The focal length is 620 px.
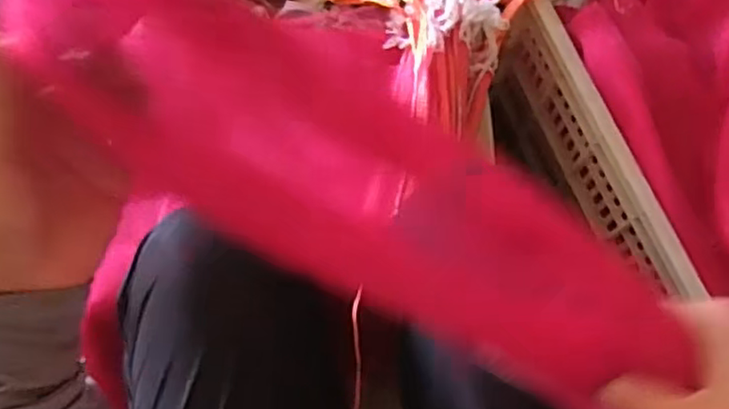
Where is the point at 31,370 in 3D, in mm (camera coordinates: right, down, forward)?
(-146, 73, 272)

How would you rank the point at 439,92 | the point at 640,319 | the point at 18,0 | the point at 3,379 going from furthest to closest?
the point at 439,92 > the point at 640,319 > the point at 3,379 > the point at 18,0

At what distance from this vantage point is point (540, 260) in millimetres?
329

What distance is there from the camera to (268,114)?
0.982 feet

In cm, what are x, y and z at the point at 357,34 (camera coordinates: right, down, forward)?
(-0.6, -16.2, 61.2)

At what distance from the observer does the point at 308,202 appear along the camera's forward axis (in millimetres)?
313

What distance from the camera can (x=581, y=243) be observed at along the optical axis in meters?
0.323

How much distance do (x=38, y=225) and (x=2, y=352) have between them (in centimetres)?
5.6

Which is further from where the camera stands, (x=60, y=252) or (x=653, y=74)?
(x=653, y=74)

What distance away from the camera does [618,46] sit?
593 millimetres

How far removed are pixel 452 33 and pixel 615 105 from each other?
166 mm

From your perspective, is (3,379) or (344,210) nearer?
(3,379)

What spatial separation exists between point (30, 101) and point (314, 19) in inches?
16.49

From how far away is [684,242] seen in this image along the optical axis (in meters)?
0.538

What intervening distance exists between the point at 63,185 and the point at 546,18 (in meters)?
0.496

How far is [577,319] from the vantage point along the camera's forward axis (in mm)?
326

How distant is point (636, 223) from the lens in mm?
575

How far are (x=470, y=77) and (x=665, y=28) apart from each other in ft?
0.716

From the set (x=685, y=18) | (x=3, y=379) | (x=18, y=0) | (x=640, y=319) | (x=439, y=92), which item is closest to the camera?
(x=18, y=0)

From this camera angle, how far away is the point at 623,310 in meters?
0.314

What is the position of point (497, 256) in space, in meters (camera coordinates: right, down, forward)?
(0.073, 0.029, 0.333)
